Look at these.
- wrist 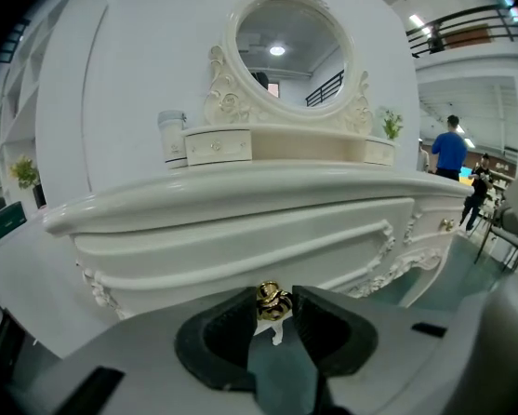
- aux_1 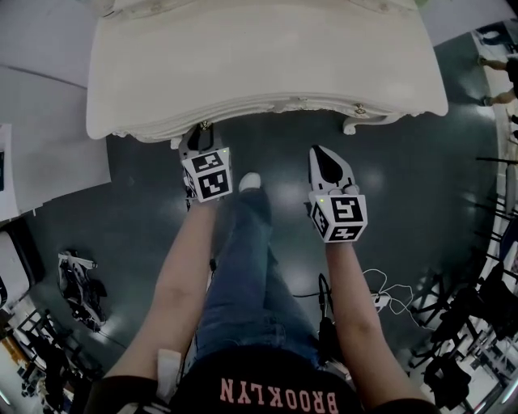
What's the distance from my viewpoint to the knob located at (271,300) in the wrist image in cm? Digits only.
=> 9.2
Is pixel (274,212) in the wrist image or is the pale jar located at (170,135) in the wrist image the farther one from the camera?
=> pale jar located at (170,135) in the wrist image
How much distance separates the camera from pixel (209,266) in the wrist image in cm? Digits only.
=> 9.6
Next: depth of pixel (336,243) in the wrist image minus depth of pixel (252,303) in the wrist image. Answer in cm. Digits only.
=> 2.6
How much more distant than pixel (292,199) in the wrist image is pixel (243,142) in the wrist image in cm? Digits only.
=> 24.8
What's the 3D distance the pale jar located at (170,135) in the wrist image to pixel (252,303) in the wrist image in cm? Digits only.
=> 47.9
